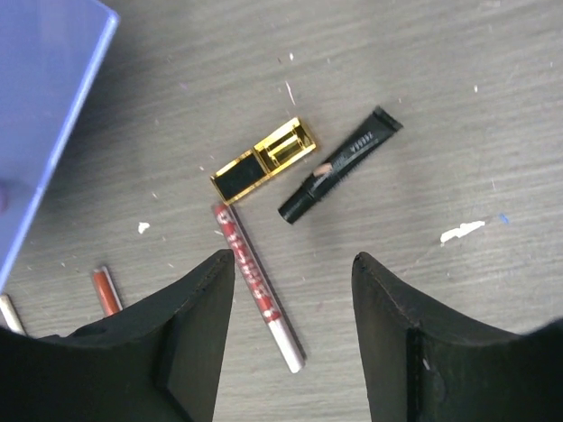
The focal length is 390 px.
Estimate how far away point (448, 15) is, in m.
0.250
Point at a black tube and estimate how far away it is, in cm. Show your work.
Pixel: (378, 127)
Edges: (286, 220), (390, 116)
Span in the image = √((390 − 286)² + (220 − 116)²) = 147 px
Physical span ≈ 9.6 cm
Depth = focal length × physical span / span in the image = 390 × 9.6 / 147 = 25.5 cm
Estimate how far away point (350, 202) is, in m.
0.271
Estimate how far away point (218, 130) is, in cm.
28.7
